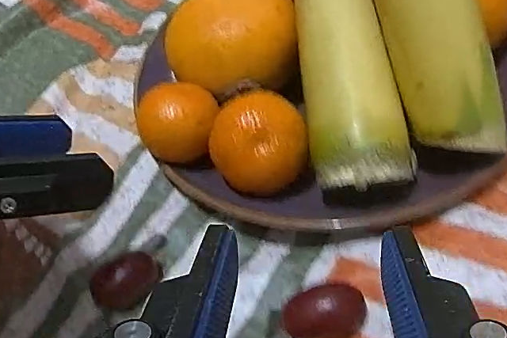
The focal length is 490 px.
> How wide does the orange seen at (260,129) measure? Round it.
About 4 cm
> Work out how far the orange seen at (260,129) is from the plate seen at (448,175). Round it.
About 7 cm
